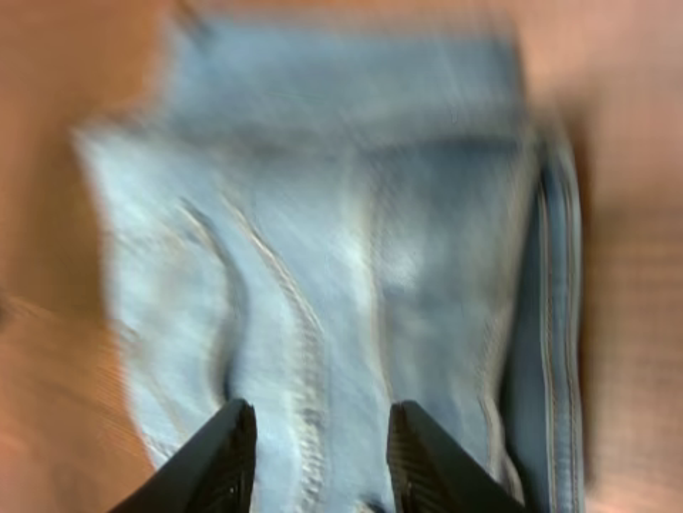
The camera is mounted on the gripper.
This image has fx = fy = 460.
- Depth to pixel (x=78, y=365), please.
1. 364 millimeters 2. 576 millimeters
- 1
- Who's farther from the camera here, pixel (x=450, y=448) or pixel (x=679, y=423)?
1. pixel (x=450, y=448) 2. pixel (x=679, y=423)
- 2
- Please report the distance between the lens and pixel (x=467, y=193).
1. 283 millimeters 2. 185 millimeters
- 2
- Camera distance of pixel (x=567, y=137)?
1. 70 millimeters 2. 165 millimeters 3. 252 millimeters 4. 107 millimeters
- 2
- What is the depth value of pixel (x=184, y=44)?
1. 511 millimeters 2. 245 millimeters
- 2
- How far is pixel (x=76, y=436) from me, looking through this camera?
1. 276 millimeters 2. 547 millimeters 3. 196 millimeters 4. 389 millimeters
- 4
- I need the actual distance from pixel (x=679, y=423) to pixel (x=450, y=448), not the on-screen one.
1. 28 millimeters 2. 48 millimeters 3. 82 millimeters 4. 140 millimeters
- 4
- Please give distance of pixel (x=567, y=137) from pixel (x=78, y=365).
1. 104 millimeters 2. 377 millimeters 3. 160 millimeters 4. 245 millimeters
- 2
